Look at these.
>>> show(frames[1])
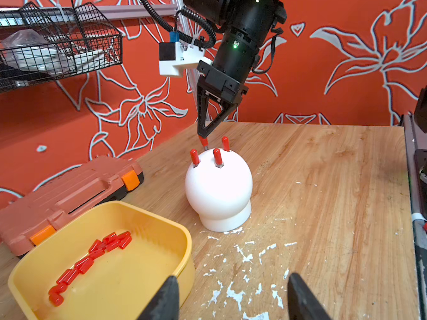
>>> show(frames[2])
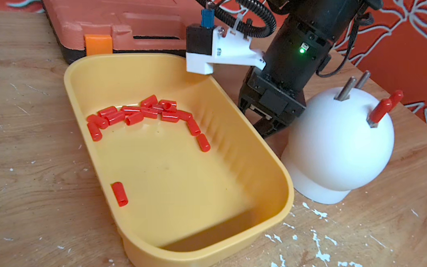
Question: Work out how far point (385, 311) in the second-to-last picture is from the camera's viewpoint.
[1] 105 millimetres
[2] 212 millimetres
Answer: 2

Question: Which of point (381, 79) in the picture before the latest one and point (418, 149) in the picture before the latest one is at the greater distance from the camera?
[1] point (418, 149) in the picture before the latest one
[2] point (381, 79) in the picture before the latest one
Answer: 2

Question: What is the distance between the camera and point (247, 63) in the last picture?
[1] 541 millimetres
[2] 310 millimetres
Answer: 2

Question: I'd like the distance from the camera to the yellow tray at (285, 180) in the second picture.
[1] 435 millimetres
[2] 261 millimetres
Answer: 2

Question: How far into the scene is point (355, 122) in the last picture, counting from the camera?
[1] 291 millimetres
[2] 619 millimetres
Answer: 1

